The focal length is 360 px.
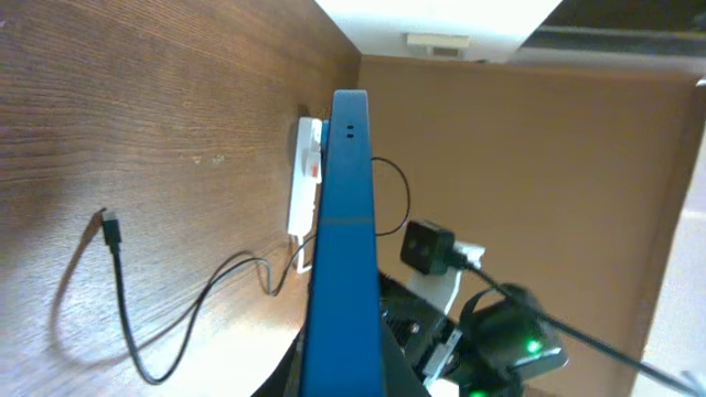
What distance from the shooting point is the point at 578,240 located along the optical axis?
88.2cm

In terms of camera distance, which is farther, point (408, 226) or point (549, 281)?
point (549, 281)

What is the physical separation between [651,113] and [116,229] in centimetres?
105.2

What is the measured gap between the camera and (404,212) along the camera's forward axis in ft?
3.220

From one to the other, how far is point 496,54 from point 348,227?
84.5cm

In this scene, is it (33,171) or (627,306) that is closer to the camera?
(33,171)

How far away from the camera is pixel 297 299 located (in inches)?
29.07

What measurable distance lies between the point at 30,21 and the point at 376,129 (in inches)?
32.24

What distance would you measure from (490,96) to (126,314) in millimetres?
878

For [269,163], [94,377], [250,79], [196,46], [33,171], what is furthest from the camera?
[269,163]

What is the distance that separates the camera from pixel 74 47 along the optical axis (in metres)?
0.228

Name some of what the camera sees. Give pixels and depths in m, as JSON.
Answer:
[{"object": "blue bar", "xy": [344, 243], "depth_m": 0.088}]

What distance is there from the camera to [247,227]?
48.7 cm

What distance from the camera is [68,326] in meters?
0.253

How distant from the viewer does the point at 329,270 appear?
0.268ft

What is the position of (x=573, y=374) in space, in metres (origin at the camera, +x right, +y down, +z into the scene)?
(0.575, 0.459, 0.929)

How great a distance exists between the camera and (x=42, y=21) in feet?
0.684

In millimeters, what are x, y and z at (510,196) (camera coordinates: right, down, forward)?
(398, -6, 908)
